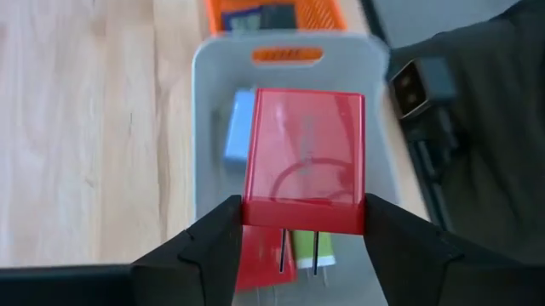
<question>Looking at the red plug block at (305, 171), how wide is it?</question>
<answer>approx. 4.1cm</answer>
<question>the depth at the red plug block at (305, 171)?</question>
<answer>approx. 9.6cm</answer>
